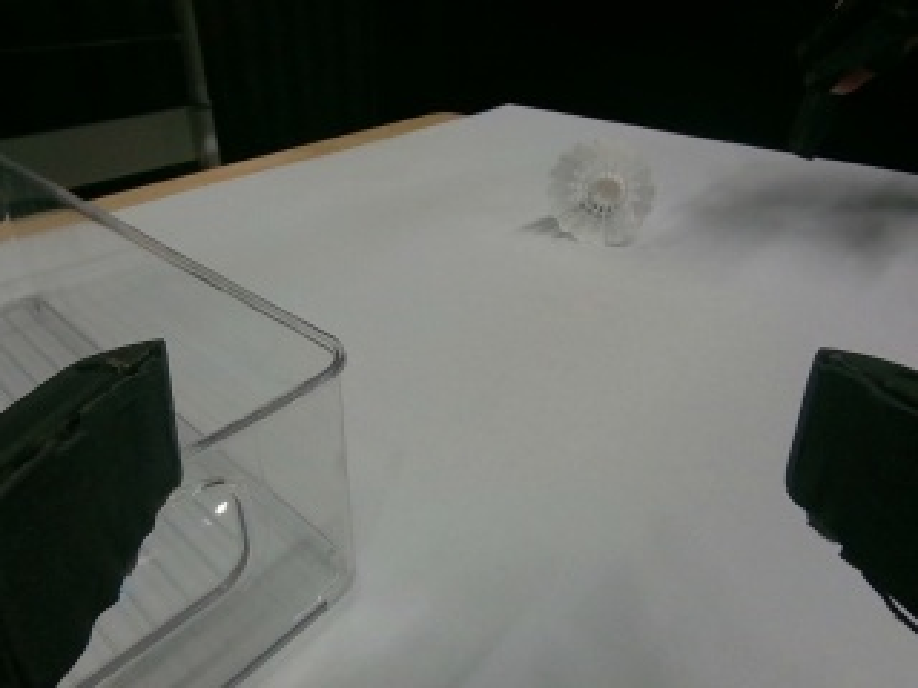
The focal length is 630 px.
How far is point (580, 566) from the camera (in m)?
0.19
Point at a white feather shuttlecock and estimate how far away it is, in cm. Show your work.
Position in the image: (601, 190)
Edge pixels: (552, 183), (652, 198)
Size in the image = sqrt((652 - 552)^2 + (198 - 183)^2) = 101 px
Physical size ≈ 6.2 cm
Distance = focal length * physical size / size in the image = 630 * 6.2 / 101 = 38.7 cm
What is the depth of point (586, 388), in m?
0.26
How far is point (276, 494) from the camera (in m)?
0.13
